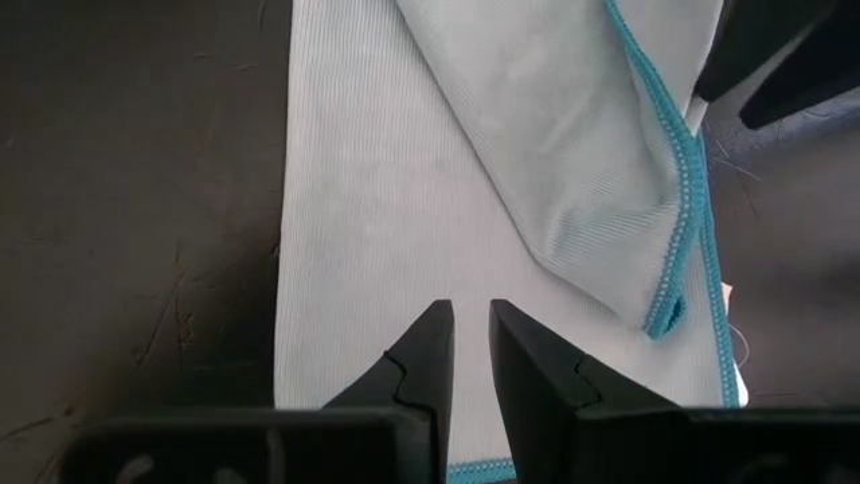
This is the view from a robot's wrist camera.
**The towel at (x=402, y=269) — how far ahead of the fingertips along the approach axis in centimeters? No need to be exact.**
4cm

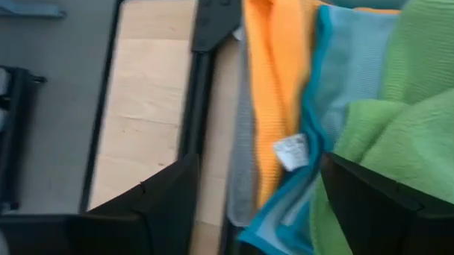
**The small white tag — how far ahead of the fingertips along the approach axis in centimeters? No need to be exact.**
3cm

